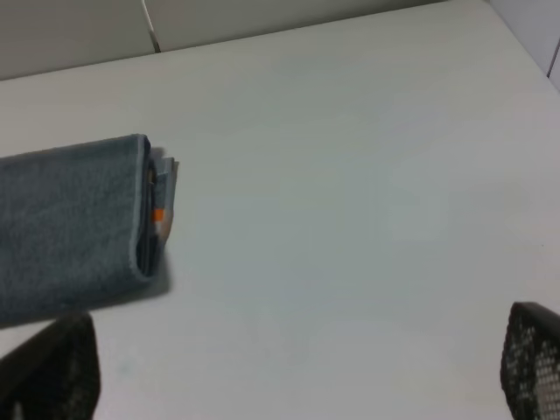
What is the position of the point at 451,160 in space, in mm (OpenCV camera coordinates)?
(157, -46, 500)

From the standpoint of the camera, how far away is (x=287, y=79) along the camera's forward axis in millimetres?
599

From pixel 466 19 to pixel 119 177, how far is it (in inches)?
17.54

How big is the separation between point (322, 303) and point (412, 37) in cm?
37.0

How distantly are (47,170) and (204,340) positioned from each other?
242 millimetres

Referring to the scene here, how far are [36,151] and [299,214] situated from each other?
0.897 feet

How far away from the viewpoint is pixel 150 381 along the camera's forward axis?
386 mm

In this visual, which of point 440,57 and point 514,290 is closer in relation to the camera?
point 514,290

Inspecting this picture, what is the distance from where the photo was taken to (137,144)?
524mm

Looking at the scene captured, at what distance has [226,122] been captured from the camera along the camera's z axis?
55.9cm

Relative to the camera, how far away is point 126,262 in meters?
0.432

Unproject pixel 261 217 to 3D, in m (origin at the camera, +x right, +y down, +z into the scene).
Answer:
(-0.019, 0.006, 0.474)

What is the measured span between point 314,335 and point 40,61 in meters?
0.483

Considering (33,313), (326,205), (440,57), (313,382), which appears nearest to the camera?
(313,382)

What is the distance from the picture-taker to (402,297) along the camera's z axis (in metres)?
0.413

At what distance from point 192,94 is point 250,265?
0.242m

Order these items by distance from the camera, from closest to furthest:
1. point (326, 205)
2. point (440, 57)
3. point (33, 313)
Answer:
point (33, 313), point (326, 205), point (440, 57)

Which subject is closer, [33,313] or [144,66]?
[33,313]

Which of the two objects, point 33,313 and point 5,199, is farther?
point 5,199

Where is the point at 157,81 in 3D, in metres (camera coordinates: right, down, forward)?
(-0.144, -0.147, 0.615)

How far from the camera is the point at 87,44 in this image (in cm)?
63.9

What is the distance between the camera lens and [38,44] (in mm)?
629

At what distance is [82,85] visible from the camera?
0.621m
